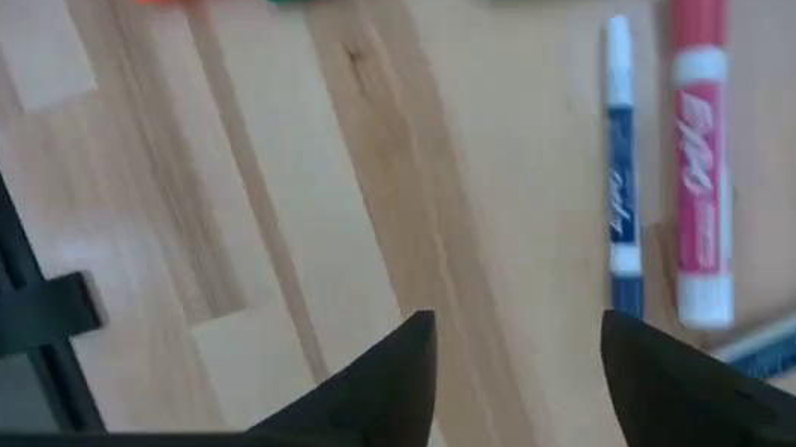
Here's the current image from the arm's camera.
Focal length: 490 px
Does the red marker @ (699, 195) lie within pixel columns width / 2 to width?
Yes.
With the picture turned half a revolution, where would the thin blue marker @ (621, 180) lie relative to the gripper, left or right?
Left.
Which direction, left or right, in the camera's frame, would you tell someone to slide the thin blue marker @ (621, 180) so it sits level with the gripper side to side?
Left.
